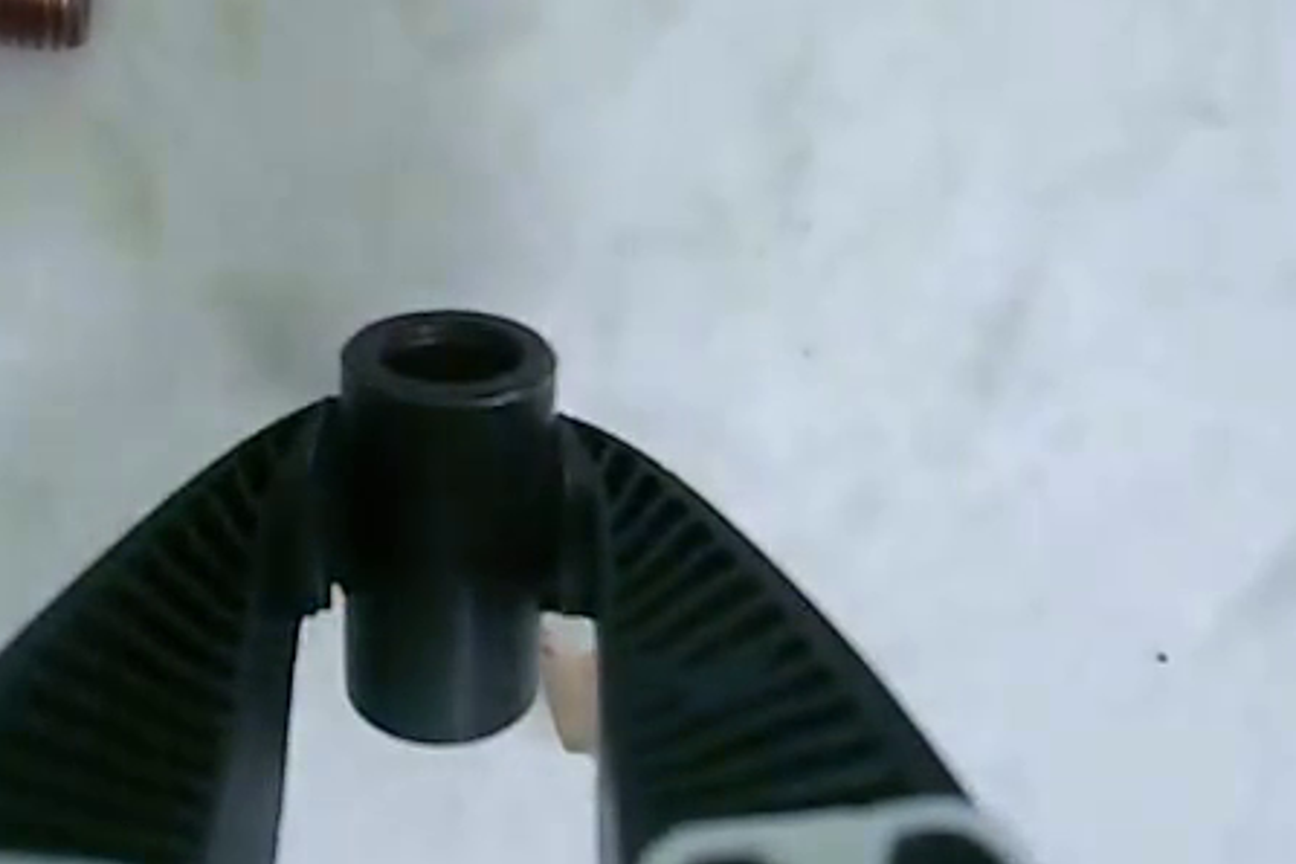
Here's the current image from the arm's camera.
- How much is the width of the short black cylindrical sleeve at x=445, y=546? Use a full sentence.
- To grasp the short black cylindrical sleeve at x=445, y=546, the gripper must open about 2.0cm.
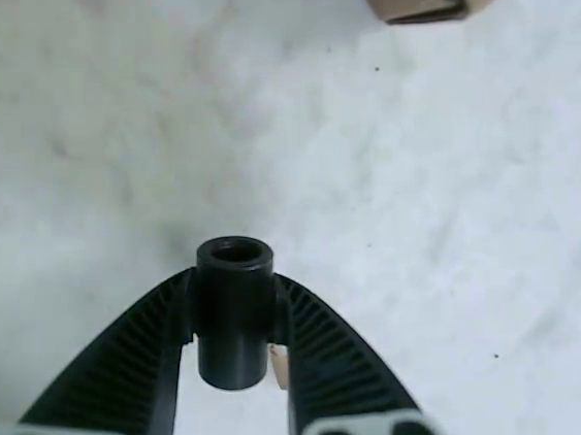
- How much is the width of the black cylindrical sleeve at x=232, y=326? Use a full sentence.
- To grasp the black cylindrical sleeve at x=232, y=326, the gripper must open about 2.0cm.
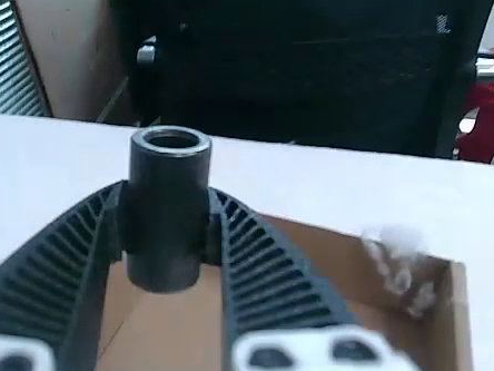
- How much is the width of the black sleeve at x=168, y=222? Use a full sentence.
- To grasp the black sleeve at x=168, y=222, the gripper must open about 2.0cm.
